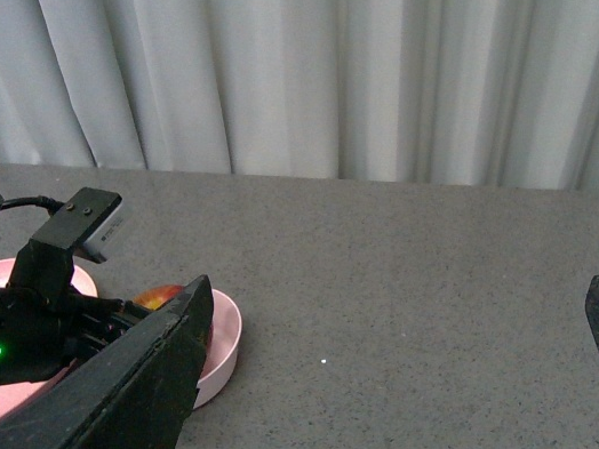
Depth aside, aligning with the bowl seen at (223, 338) needs a move of 13.3cm to the left and 27.4cm down.
Counting only the direction the gripper points, the bowl seen at (223, 338) is ahead of the jaw tips by 22.4cm.
